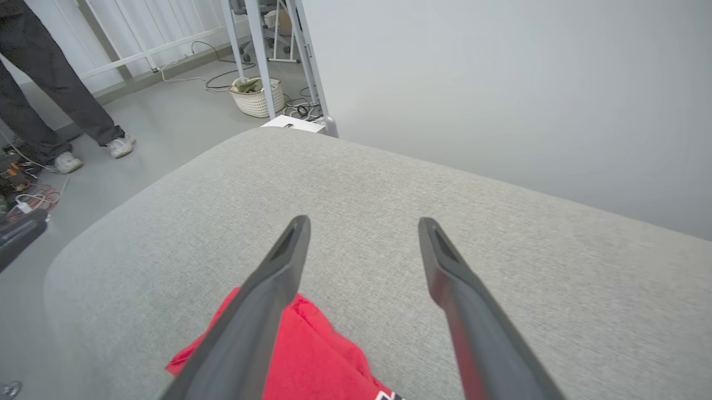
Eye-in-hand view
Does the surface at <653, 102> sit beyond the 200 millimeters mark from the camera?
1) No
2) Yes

2

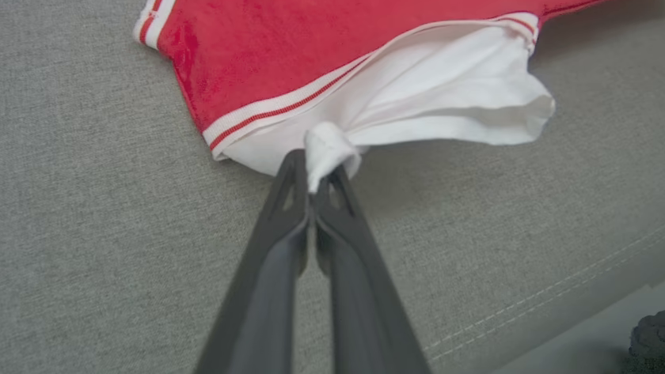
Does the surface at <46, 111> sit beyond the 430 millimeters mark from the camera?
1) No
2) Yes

1

